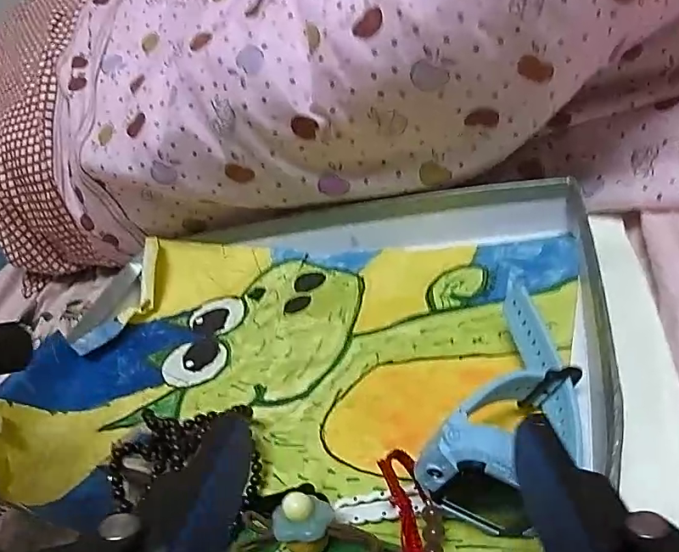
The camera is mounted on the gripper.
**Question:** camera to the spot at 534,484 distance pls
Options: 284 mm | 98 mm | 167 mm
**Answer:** 98 mm

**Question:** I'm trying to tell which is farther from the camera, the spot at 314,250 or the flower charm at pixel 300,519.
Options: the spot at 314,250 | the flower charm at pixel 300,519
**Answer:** the spot at 314,250

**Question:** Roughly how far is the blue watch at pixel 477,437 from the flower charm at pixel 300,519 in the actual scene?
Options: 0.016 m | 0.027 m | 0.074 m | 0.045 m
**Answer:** 0.074 m

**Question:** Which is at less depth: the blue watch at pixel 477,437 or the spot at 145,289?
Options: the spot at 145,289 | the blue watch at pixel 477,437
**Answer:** the blue watch at pixel 477,437

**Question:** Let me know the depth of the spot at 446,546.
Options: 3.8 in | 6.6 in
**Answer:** 6.6 in

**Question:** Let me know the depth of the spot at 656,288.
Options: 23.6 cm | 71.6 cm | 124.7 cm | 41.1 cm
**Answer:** 23.6 cm

